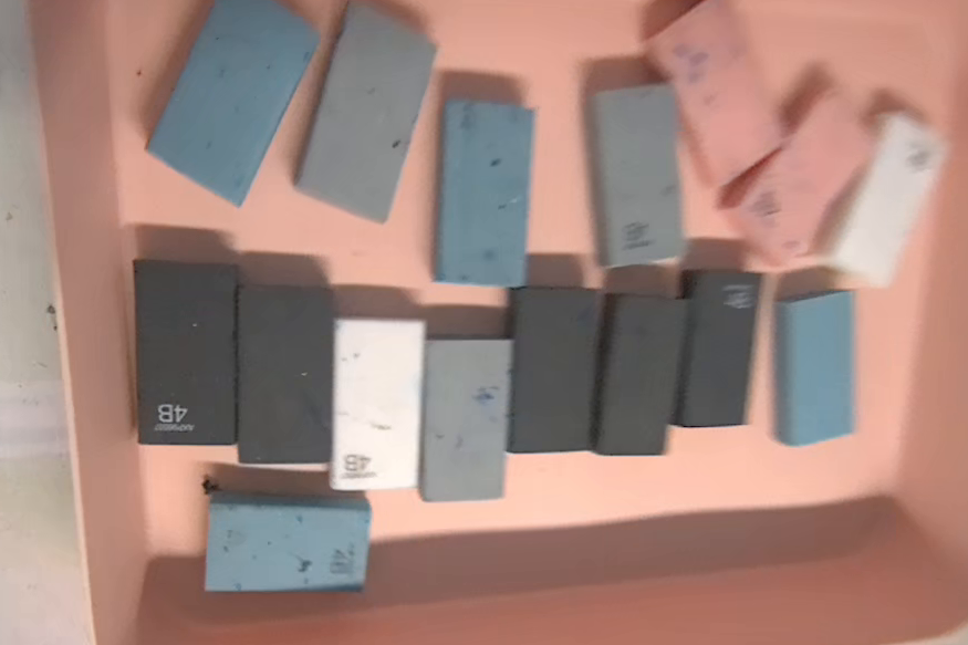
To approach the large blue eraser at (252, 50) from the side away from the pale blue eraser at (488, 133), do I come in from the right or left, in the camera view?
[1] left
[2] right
1
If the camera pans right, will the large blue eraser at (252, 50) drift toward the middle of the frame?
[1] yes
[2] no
2
